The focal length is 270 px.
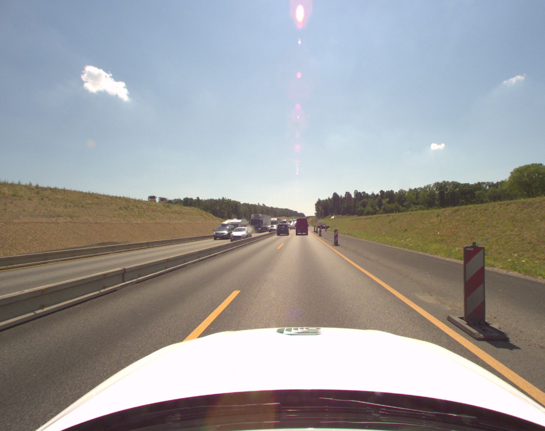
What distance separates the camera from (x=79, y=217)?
5399 cm

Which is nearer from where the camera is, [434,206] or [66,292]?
[66,292]

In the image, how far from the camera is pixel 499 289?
5.93 meters

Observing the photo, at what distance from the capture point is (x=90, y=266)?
470 inches

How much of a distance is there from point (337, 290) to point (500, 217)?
52.6 feet

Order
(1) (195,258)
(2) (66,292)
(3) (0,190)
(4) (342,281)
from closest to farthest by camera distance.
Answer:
(2) (66,292) → (4) (342,281) → (1) (195,258) → (3) (0,190)

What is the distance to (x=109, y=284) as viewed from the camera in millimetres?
6829

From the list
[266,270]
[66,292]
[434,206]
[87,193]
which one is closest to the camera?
[66,292]

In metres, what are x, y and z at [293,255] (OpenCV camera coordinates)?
(1.17, 2.08, 14.25)

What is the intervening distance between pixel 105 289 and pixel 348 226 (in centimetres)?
6050

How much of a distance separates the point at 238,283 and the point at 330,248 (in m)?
11.8

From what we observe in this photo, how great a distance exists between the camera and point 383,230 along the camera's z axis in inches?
1363

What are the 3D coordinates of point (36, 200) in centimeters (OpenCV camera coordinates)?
(-4501, -273, 5640)

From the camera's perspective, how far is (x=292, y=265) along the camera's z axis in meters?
10.4

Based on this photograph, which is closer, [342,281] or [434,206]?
[342,281]

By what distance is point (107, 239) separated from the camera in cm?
5119

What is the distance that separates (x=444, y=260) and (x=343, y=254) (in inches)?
186

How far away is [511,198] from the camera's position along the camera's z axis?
17448 millimetres

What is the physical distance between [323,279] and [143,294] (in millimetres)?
4592

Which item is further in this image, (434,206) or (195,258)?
(434,206)

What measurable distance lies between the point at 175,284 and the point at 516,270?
11.3 meters

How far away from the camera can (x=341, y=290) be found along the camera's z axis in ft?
20.0

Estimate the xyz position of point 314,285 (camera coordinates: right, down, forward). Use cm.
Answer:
(110, 176, 677)
